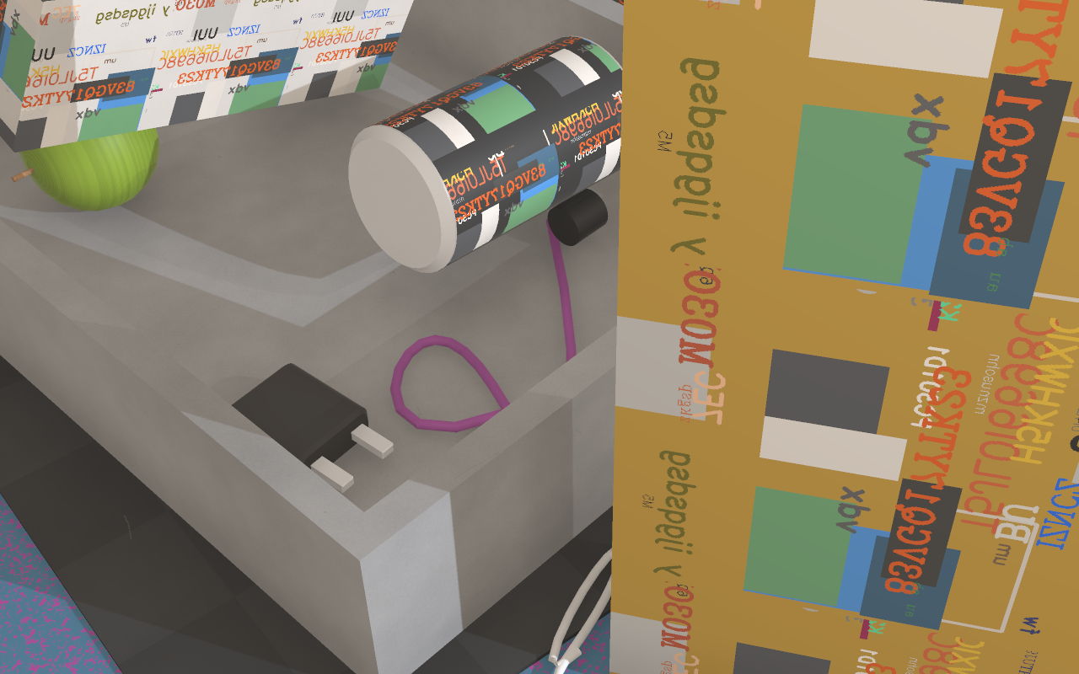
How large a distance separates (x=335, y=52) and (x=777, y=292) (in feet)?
1.29

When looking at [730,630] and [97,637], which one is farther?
[97,637]

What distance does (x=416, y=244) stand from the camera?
1.984 ft

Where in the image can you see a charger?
(311, 422)

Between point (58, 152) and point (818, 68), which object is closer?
point (818, 68)

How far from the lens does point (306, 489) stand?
46.9 centimetres

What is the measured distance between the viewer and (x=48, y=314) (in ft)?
1.80

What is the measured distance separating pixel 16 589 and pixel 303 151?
275 millimetres

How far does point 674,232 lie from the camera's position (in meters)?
0.36

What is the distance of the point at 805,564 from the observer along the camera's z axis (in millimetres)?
436

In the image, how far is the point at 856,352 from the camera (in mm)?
375

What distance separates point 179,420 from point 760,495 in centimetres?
20.6

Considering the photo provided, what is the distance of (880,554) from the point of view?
1.392 feet

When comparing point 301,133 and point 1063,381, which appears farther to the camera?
point 301,133

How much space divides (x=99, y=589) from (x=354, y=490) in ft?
0.33

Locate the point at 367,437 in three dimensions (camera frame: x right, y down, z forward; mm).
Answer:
(-67, 39, 570)

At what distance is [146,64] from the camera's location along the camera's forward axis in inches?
24.48

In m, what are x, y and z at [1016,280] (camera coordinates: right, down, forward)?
(0.113, -0.014, 0.347)
